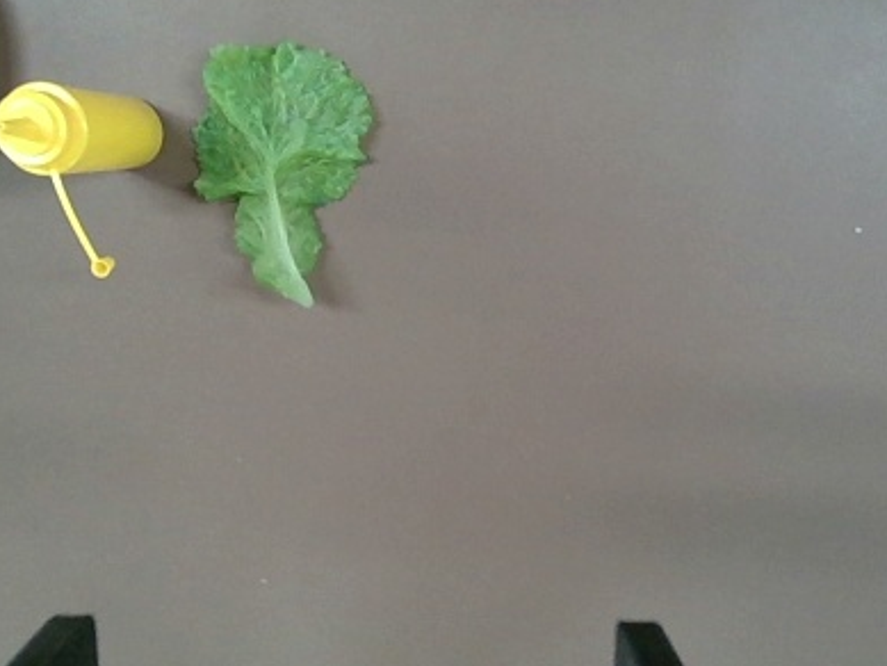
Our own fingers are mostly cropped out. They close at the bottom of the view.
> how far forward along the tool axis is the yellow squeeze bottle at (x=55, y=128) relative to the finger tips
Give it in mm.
301 mm more.
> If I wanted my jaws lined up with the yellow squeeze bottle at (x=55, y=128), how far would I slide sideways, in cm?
About 17.3 cm to the left, I think.
